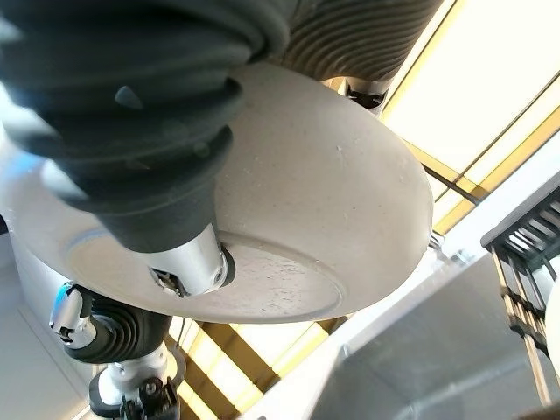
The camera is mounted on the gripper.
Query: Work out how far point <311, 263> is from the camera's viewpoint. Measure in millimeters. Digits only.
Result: 124
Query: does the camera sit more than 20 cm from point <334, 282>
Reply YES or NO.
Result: NO
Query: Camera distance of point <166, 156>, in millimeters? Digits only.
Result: 63
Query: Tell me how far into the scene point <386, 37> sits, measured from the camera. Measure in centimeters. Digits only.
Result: 7.9
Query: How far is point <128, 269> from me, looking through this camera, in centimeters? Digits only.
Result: 16.4
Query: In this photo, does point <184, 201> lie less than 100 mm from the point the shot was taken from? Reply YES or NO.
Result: YES
